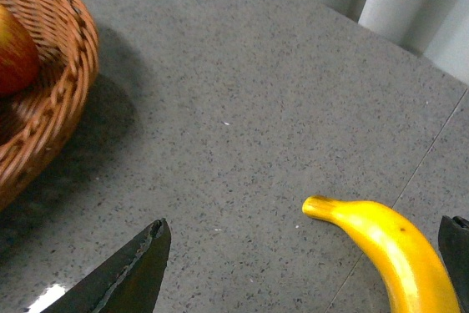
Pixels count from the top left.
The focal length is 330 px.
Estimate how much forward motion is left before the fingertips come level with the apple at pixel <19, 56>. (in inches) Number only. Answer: 6.9
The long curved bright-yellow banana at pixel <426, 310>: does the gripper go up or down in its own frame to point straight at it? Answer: down
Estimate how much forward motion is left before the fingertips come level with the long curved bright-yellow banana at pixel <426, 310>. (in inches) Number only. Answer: 1.8
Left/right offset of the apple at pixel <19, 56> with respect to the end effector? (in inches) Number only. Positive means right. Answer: -7.8
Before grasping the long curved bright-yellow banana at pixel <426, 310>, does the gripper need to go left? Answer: No.
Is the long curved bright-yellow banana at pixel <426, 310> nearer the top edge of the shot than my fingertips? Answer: No.
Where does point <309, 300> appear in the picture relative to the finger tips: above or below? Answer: Below.
